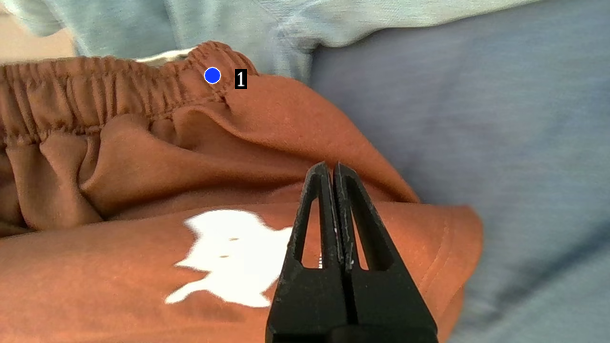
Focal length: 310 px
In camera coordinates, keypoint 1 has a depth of 17.7 cm.
